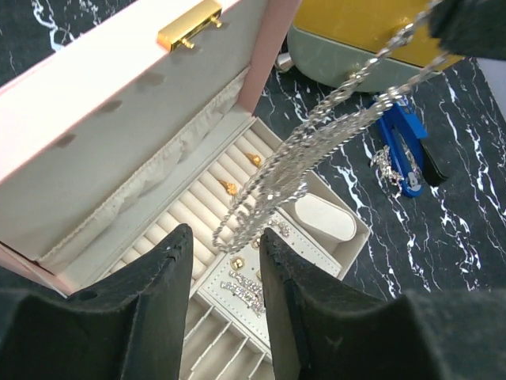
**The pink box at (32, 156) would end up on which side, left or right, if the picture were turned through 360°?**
left

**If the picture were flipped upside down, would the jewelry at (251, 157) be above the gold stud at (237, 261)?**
no

